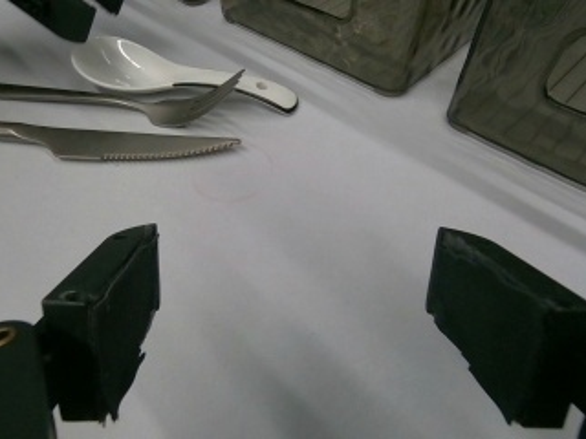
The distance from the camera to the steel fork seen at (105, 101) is 22cm.
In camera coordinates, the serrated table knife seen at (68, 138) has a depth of 20cm.
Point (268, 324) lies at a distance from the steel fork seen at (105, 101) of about 17cm.
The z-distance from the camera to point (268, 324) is 14cm.
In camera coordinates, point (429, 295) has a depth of 10cm.
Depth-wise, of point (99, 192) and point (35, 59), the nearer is point (99, 192).
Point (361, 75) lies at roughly 23cm from the camera.
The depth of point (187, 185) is 19cm.
